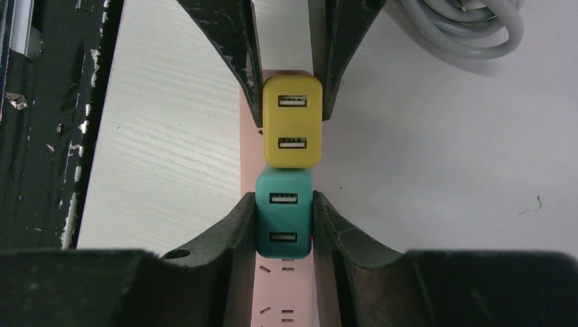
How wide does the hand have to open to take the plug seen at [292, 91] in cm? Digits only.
2.5
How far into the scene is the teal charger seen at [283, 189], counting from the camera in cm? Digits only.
12.8
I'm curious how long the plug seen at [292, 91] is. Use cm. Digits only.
3.9
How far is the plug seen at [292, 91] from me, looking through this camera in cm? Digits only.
12.4
